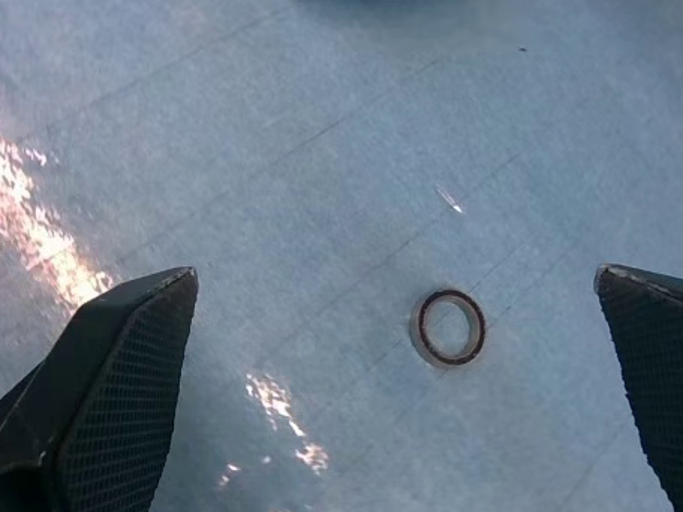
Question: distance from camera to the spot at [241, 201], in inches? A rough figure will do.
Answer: 6 in

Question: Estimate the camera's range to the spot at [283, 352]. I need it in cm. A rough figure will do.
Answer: 16 cm

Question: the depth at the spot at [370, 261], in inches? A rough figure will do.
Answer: 7 in

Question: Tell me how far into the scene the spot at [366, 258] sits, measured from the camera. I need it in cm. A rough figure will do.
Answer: 17 cm

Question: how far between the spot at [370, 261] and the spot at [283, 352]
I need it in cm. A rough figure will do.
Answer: 4 cm

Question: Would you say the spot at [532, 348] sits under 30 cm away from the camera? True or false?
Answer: true

